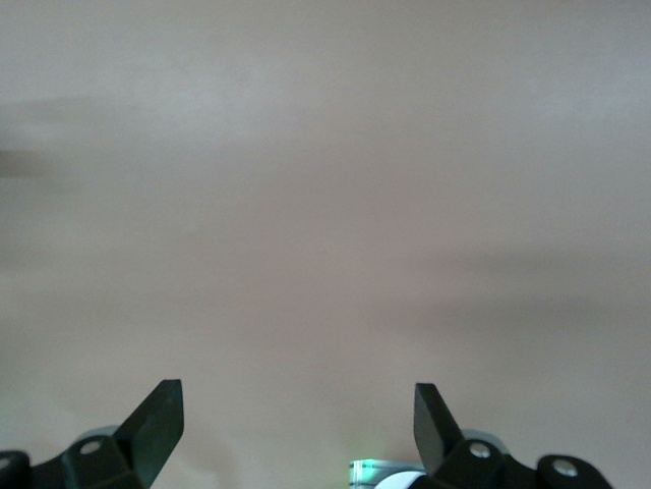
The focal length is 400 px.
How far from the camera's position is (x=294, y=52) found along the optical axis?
533 mm

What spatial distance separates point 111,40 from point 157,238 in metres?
0.288

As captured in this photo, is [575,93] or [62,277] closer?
[575,93]

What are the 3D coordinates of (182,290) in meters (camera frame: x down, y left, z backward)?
(0.072, 0.234, -0.631)

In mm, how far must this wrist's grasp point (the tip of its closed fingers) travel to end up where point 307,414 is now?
553

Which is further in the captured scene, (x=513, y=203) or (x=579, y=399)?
(x=579, y=399)

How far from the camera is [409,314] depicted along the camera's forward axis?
0.611 meters

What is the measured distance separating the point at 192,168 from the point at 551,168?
0.514 m

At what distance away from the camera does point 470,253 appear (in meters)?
0.581

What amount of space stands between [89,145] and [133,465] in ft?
1.969

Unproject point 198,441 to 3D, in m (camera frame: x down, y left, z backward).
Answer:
(0.349, 0.231, -0.698)

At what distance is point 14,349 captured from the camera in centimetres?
68.1

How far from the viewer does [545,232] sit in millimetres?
566

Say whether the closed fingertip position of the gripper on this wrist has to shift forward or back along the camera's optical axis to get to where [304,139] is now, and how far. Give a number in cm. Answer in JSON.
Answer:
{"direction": "forward", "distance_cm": 39.6}

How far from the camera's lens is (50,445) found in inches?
28.57

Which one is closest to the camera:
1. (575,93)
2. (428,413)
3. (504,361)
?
(428,413)

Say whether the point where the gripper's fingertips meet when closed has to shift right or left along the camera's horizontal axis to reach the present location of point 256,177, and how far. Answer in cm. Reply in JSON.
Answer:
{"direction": "left", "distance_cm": 9.4}

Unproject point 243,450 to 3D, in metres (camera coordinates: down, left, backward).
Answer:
(0.364, 0.150, -0.695)

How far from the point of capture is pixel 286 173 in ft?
1.881

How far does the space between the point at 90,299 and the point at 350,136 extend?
0.499 m

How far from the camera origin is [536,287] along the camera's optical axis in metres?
0.586

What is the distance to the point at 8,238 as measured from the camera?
63.1 cm

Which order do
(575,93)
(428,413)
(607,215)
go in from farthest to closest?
(607,215) → (575,93) → (428,413)

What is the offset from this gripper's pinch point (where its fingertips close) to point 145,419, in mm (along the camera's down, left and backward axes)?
(-7, 45, 44)

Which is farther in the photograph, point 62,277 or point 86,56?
point 62,277

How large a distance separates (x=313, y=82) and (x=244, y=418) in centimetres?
55.6

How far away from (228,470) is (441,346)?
446 mm
